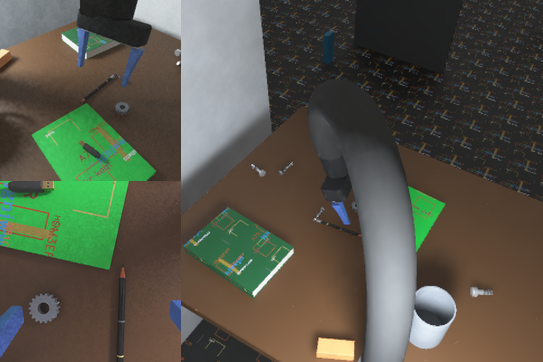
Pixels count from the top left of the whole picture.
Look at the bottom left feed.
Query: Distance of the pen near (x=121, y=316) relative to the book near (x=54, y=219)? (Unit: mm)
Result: The distance is about 128 mm.
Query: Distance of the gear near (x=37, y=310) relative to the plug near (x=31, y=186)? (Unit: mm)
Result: The distance is about 130 mm.
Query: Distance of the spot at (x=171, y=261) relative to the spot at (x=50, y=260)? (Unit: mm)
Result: The distance is about 136 mm.
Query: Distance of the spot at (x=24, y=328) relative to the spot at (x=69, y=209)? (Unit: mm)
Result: The distance is about 141 mm.
